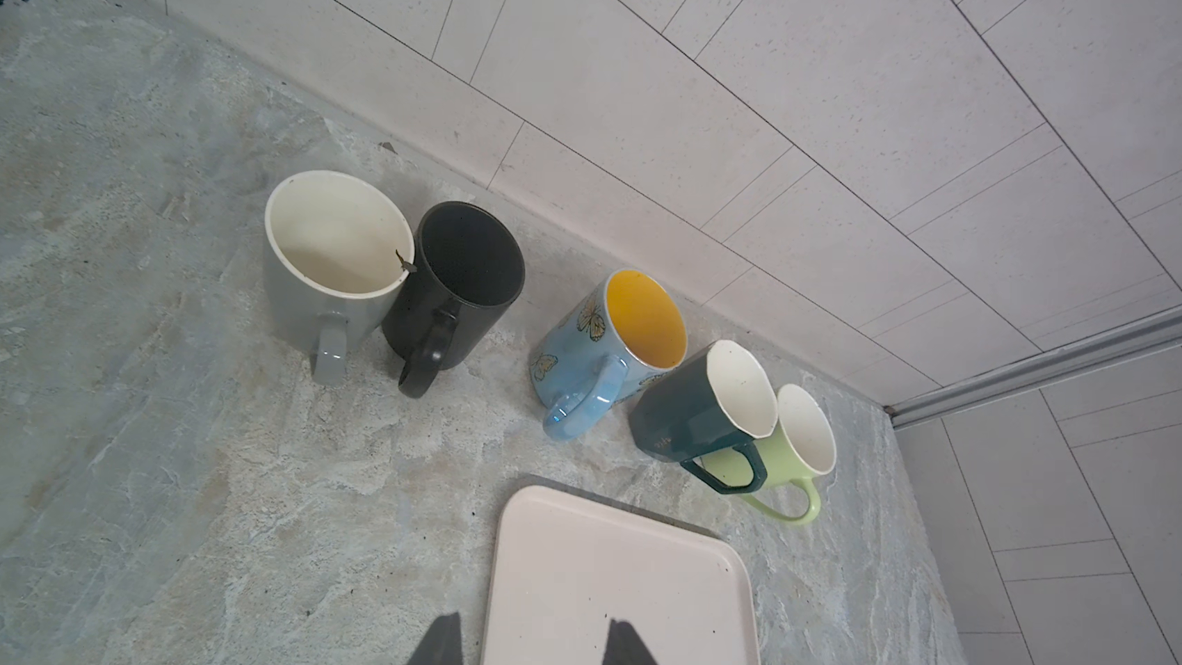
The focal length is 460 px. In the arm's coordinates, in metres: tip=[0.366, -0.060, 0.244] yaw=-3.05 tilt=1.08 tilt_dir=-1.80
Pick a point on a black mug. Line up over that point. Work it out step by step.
Black mug: pixel (464, 249)
Spot straight below the gripper: (322, 658)
Error right in the image ≈ 0.039 m
Error up in the image ≈ 0.252 m
Image right, in the arm's axes = (cos(yaw), sin(yaw)) = (cos(-3.05), sin(-3.05)) = (-0.996, -0.091)
Image up, in the arm's axes = (-sin(yaw), cos(yaw)) = (0.091, -0.996)
Move = error right · image right + error up · image up = 0.039 · (-0.996, -0.091) + 0.252 · (0.091, -0.996) = (-0.016, -0.255) m
New position = tip + move = (0.366, -0.060) + (-0.016, -0.255) = (0.350, -0.315) m
Distance to move = √((-0.016)² + (-0.255)²) = 0.256 m
Lined up to begin with (within 0.02 m)? 0.256 ≥ 0.02, so no
